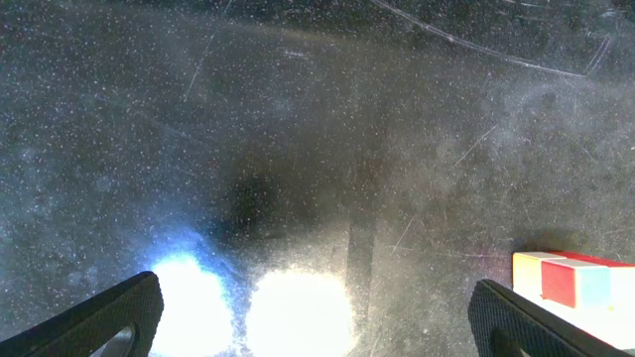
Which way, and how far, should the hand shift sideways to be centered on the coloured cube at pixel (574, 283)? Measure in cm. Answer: right by 15.2
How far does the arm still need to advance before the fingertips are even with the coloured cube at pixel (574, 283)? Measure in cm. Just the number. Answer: 7.2
